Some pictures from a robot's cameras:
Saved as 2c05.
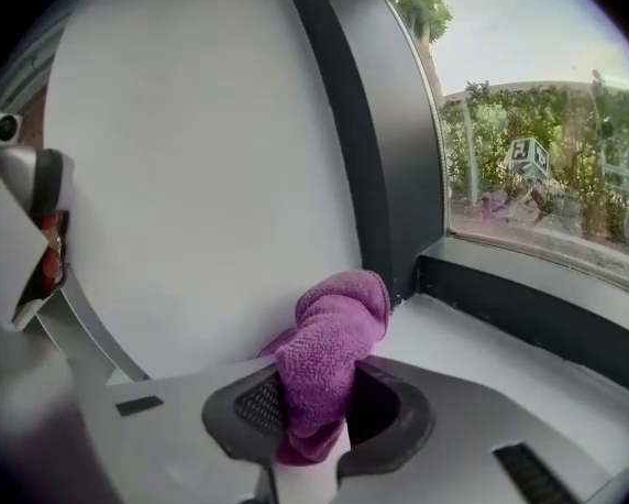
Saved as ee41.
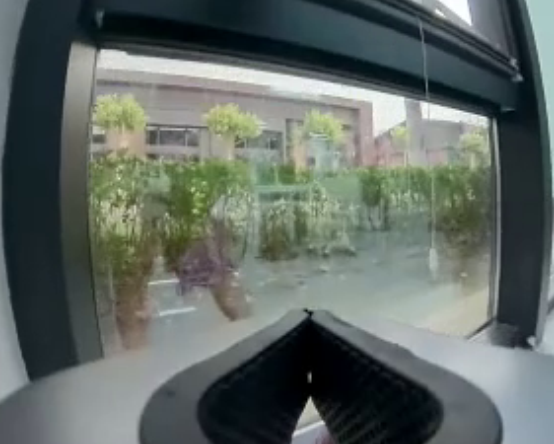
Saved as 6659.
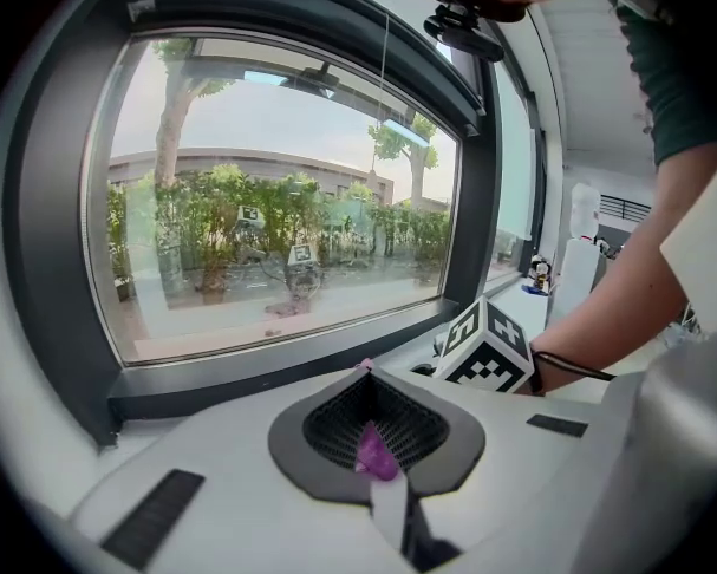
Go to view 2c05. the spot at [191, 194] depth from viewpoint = 0.107 m
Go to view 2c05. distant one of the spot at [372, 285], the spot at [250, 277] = the spot at [250, 277]
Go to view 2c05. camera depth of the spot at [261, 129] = 0.117 m
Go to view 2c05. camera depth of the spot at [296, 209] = 0.142 m
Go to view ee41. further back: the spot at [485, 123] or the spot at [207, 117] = the spot at [485, 123]
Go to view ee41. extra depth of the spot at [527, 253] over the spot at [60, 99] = 0.426 m
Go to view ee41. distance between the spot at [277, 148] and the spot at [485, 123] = 0.609 m
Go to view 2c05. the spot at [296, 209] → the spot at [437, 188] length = 0.164 m
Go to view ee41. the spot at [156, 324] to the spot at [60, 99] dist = 0.294 m
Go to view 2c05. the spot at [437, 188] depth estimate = 0.163 m
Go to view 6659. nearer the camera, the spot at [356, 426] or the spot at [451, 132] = the spot at [356, 426]
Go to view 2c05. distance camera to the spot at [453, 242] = 0.161 m
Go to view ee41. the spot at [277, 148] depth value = 0.415 m
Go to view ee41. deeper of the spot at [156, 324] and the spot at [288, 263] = the spot at [288, 263]
